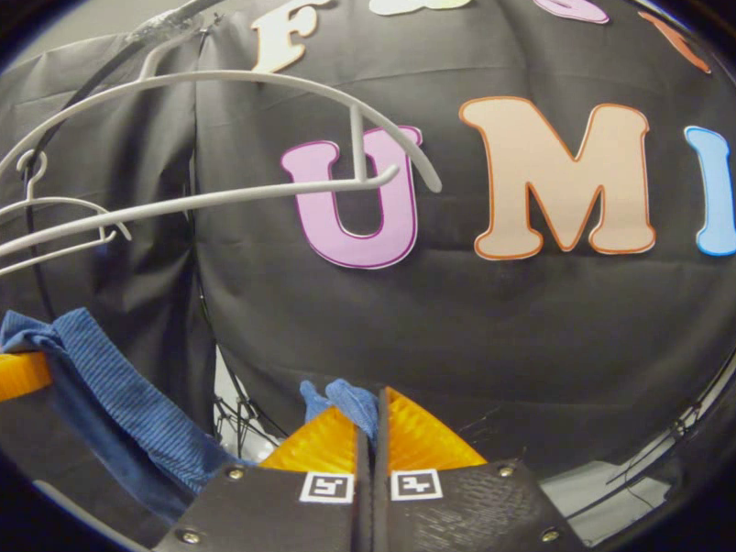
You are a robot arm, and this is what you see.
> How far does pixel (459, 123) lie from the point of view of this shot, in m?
approx. 0.411 m
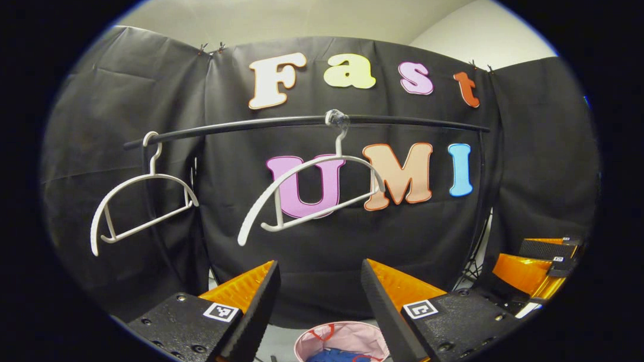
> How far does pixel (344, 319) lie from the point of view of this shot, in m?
approx. 0.830 m
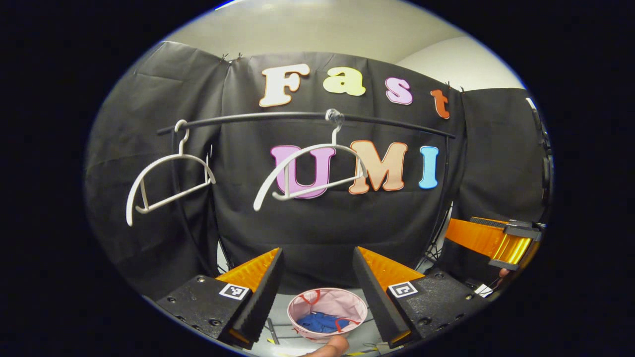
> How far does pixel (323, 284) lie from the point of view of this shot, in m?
approx. 0.902 m
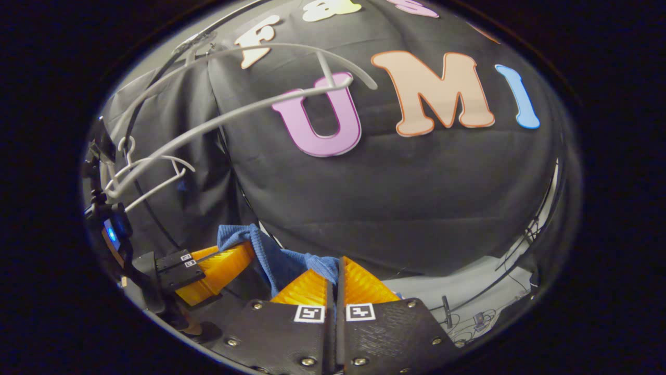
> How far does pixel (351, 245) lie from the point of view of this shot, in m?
approx. 0.726 m
